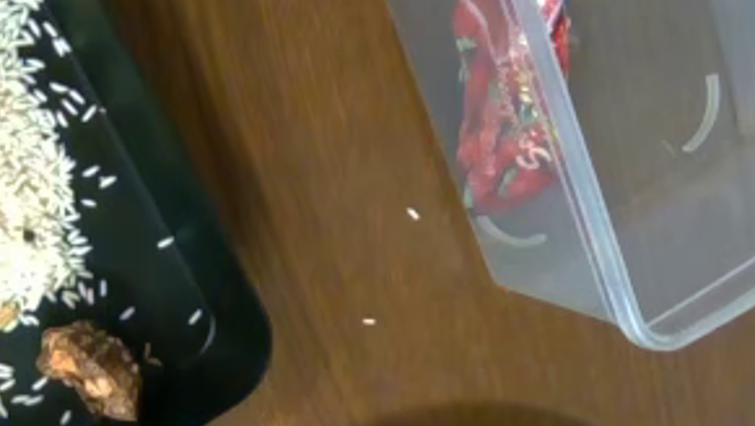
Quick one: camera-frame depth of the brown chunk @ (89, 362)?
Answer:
around 307 millimetres
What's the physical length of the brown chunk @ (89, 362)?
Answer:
around 41 millimetres
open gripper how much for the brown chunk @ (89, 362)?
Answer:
around 24 millimetres
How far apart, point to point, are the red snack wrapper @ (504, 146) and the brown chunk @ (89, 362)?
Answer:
around 172 millimetres
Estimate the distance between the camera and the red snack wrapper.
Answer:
around 311 millimetres
